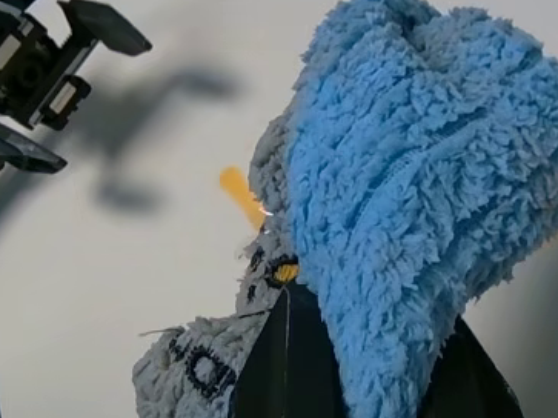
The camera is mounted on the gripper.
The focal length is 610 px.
depth to the spot at pixel (108, 366): 29.6 centimetres
spatial distance the spot at pixel (108, 366) to the spot at pixel (255, 357): 22.6 centimetres
depth at the spot at pixel (125, 245): 34.4 centimetres
which farther the spot at pixel (417, 355) vs the spot at pixel (535, 381): The spot at pixel (535, 381)
